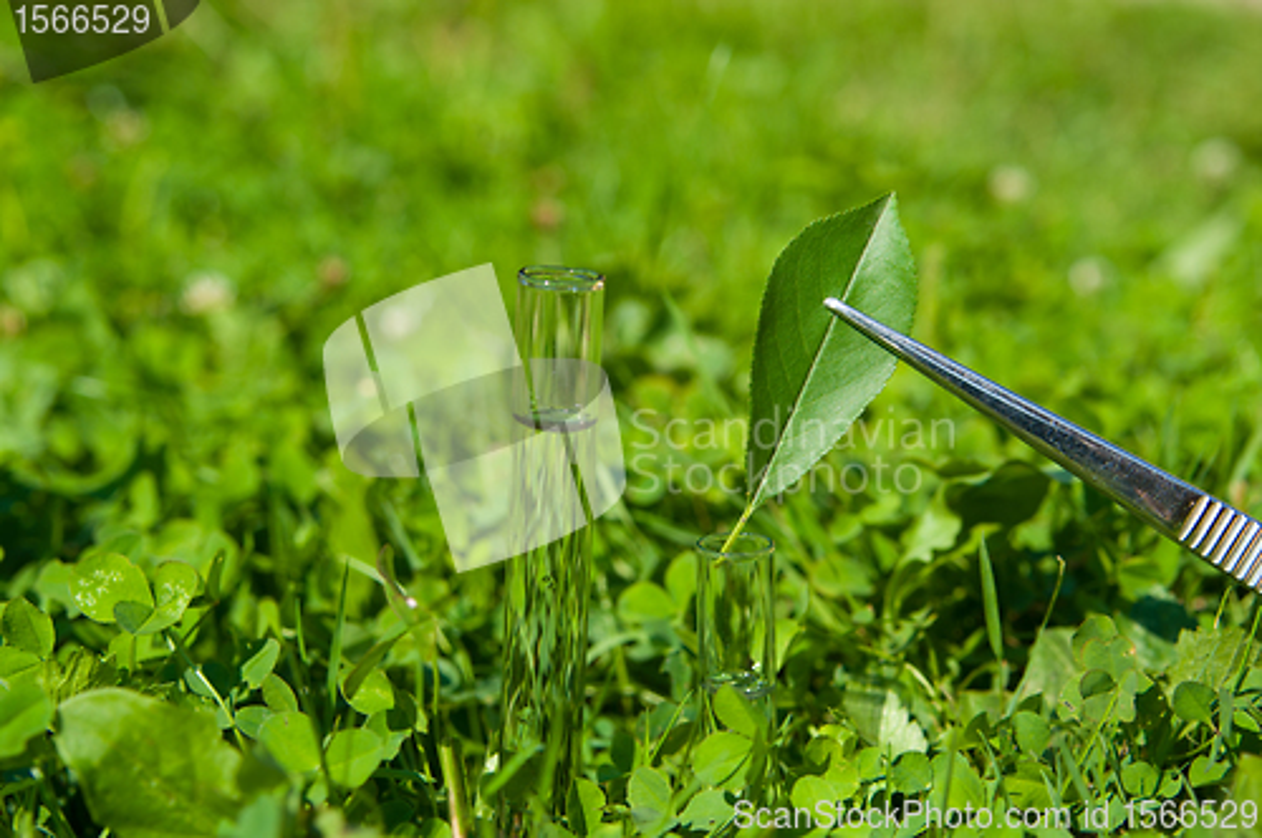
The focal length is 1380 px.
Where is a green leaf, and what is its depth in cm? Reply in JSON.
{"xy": [819, 344], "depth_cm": 28.6}
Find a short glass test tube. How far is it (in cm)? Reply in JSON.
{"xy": [738, 634], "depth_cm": 28.1}
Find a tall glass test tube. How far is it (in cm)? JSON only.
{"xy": [554, 561], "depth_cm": 27.4}
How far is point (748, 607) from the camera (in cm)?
27.8
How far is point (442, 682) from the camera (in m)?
0.342
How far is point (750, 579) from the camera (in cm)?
27.5
